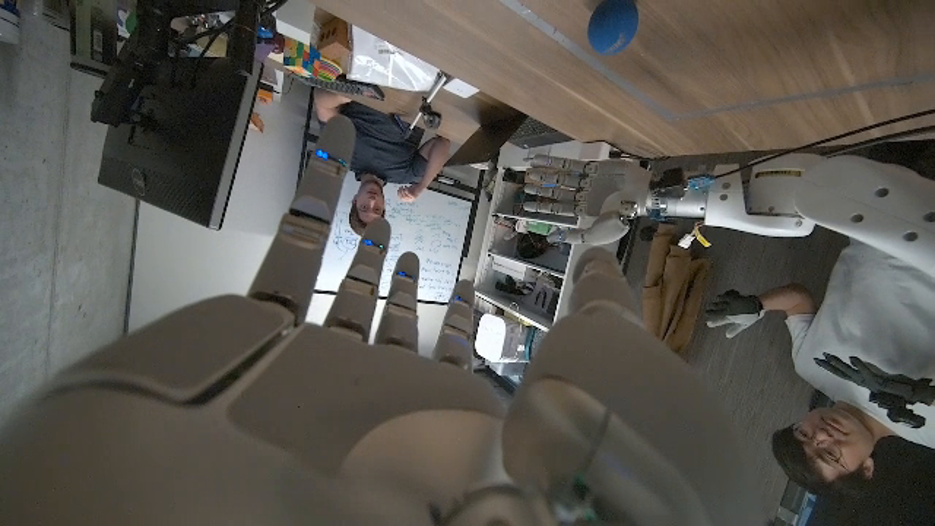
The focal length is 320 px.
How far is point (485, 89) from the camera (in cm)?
71.0
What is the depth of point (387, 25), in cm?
55.5
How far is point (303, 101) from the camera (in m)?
2.064
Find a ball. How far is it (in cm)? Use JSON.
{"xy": [611, 24], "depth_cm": 37.4}
